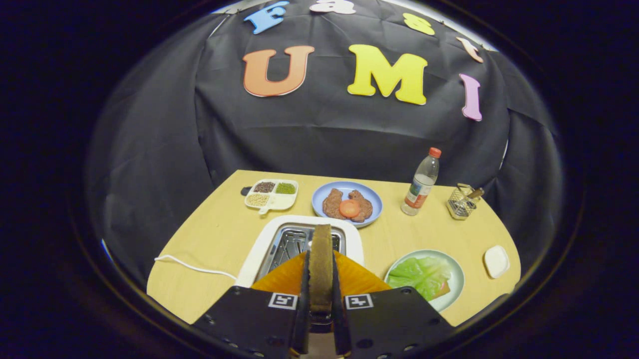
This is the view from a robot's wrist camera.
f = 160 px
How much deeper does the blue plate near x=371, y=192 sit in the image than the white toaster near x=259, y=249?

36.2 centimetres

Can you tell me whether the spot at x=224, y=195 or the spot at x=239, y=138 is closer to the camera?

the spot at x=224, y=195

I'd like to know which is nearer the camera: the spot at x=342, y=277 or the spot at x=431, y=247.

the spot at x=342, y=277

Tell me how far into the scene the spot at x=283, y=280 sits, measured from the camera.

8.4 centimetres

Compute the depth difference, the spot at x=269, y=217 minus the spot at x=272, y=262.

27.6 centimetres

Now find how far the blue plate near x=371, y=192 is from the white toaster near x=259, y=249.

42.8 centimetres

